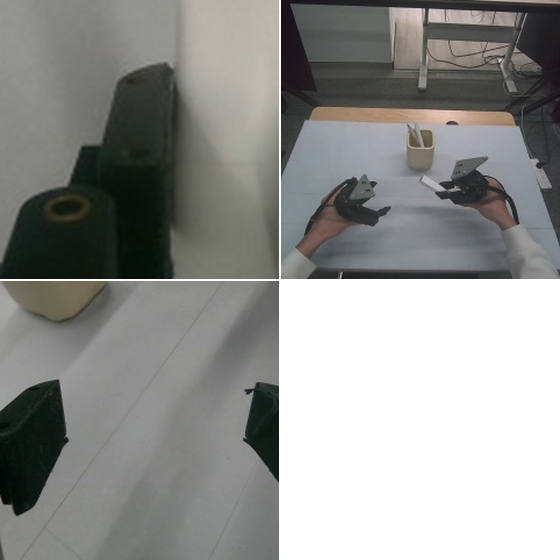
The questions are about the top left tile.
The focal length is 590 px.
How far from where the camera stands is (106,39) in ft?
0.680

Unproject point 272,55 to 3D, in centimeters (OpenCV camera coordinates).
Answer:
(1.9, -1.2, 8.0)

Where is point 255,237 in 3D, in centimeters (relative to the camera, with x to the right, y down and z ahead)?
(1.6, 1.3, 8.1)

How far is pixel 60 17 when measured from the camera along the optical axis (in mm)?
213

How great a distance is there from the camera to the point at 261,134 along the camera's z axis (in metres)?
0.081

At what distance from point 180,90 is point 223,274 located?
0.026 meters

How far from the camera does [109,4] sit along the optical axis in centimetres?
21.3

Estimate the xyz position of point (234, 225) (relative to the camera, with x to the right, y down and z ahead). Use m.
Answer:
(0.013, 0.012, 0.082)

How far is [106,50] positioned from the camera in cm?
20.6

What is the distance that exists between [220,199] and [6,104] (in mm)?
132

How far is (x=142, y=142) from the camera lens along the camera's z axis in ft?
0.233

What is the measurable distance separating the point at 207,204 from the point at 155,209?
0.054 feet

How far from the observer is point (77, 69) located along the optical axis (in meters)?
0.204

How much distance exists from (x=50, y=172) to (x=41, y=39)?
1.97 inches

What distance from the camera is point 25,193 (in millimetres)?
187

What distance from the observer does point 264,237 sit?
3.20 inches
